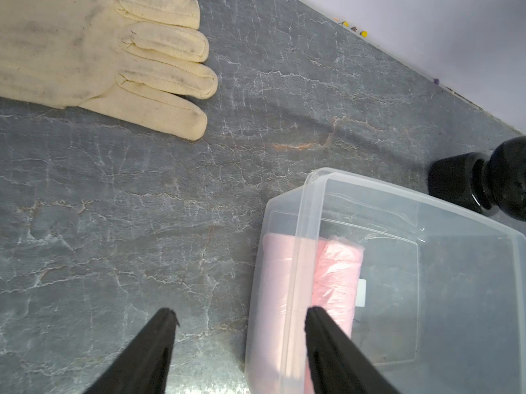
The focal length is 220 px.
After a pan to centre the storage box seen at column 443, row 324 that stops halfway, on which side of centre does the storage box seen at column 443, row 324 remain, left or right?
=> right
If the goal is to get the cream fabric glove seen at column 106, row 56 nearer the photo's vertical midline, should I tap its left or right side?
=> left
